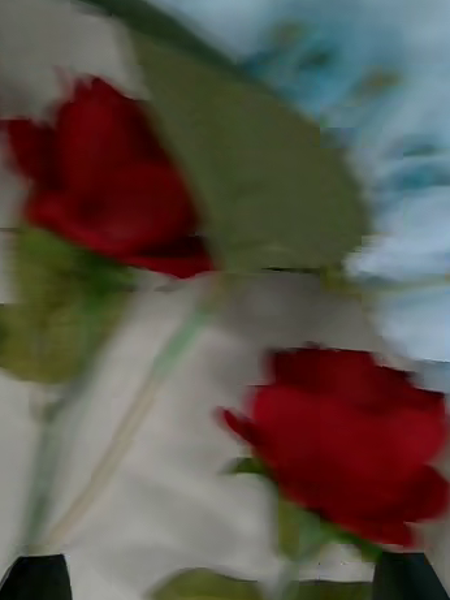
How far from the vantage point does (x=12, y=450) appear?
246 millimetres

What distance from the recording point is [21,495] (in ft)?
0.815

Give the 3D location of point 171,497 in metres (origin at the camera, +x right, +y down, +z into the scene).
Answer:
(-0.026, 0.097, 0.247)

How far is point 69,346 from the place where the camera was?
0.780 feet

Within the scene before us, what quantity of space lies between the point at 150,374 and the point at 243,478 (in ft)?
0.223

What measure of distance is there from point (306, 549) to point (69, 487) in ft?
0.395

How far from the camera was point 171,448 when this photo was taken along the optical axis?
0.244 meters

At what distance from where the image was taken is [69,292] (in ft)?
0.758

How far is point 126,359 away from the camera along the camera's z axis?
240 mm

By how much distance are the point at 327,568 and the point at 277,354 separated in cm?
11.3

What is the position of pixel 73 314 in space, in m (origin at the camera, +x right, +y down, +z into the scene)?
(-0.070, 0.007, 0.234)

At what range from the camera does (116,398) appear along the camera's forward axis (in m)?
0.242

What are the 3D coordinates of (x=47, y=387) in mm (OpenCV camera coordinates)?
(-85, 42, 242)

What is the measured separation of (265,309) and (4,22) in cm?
17.2

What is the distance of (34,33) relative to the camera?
225mm

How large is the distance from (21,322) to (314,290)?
0.447ft

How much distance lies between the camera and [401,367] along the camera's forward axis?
238 millimetres
